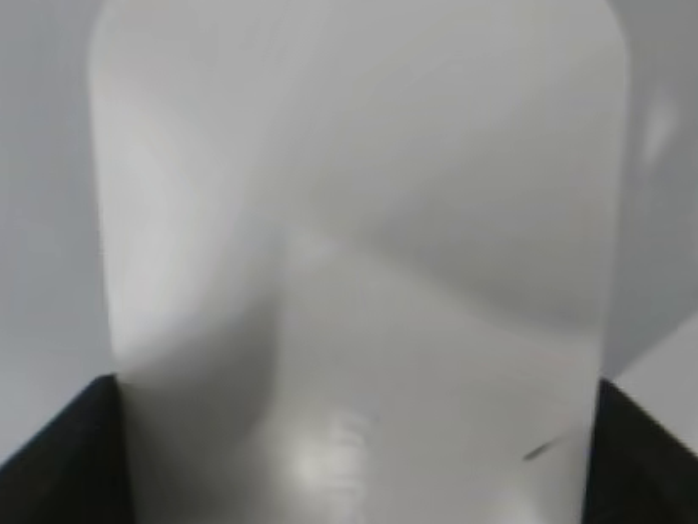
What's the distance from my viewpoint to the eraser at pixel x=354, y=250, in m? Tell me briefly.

In camera coordinates, the eraser at pixel x=354, y=250 has a depth of 0.099 meters.

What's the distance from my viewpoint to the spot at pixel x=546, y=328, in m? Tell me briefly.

In camera coordinates, the spot at pixel x=546, y=328 has a depth of 0.101 meters.

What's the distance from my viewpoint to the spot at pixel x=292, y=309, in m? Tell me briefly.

In camera coordinates, the spot at pixel x=292, y=309 has a depth of 0.102 meters.

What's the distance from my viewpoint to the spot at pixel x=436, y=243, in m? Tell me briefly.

In camera coordinates, the spot at pixel x=436, y=243 has a depth of 0.098 meters.

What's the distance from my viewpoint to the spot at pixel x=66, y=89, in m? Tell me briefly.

In camera coordinates, the spot at pixel x=66, y=89 has a depth of 0.128 meters.

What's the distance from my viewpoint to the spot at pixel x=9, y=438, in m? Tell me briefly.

In camera coordinates, the spot at pixel x=9, y=438 has a depth of 0.158 meters.

